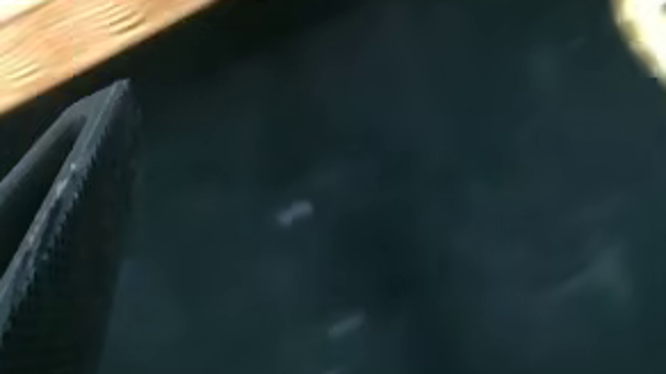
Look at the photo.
the spot at column 315, row 80 to the spot at column 589, row 78 dist (inches)	3
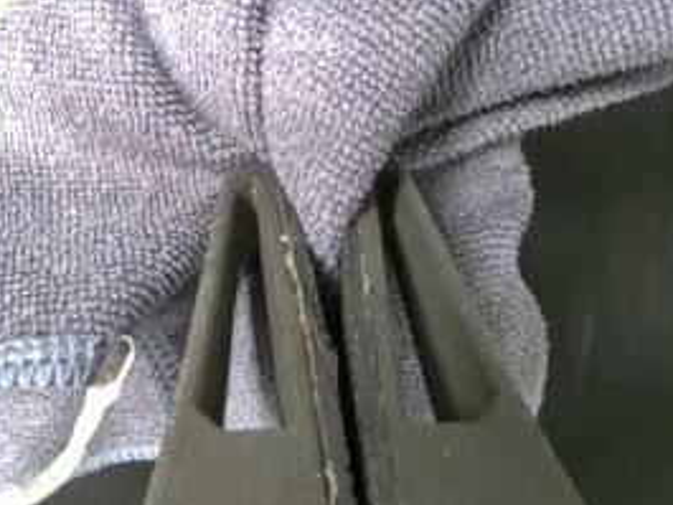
the spot at column 491, row 265 to the spot at column 590, row 257 dist (inches)	4
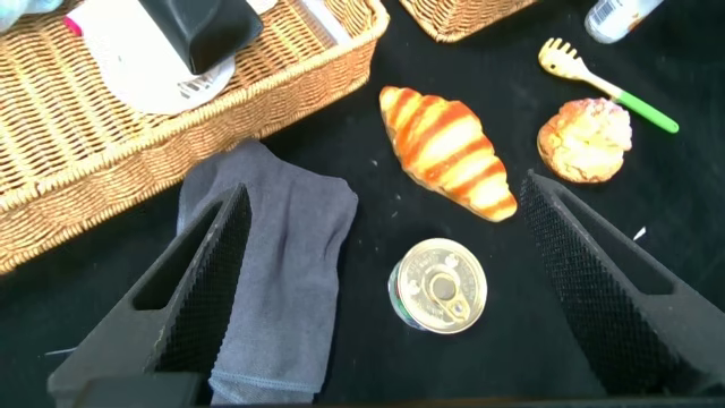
the spot at column 432, row 207 to the spot at column 225, row 357 dist (inches)	8
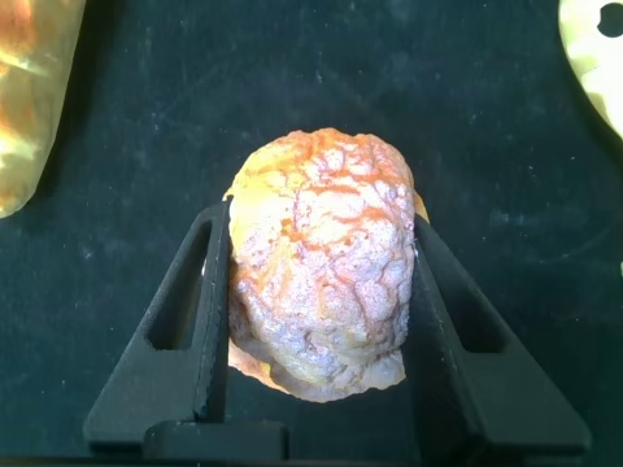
the spot at column 126, row 173 to the spot at column 236, row 435 dist (inches)	4
